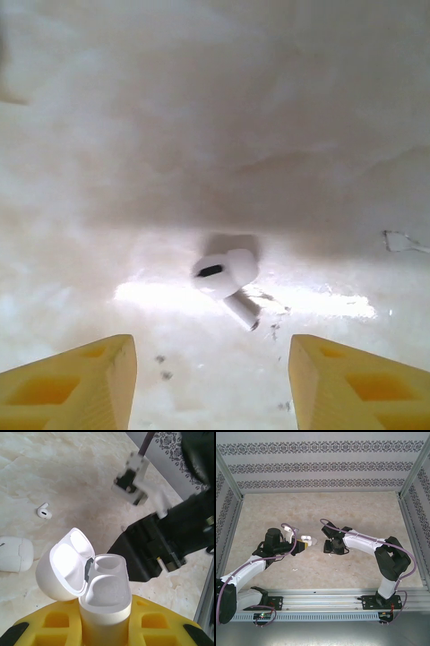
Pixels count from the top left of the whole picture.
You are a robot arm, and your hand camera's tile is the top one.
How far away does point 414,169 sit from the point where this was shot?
0.107 m

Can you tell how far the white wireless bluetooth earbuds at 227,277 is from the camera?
0.122 m

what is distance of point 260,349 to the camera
0.135 m

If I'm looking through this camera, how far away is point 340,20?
0.100 m

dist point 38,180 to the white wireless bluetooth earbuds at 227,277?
0.080 m

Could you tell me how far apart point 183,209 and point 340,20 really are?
0.075 m

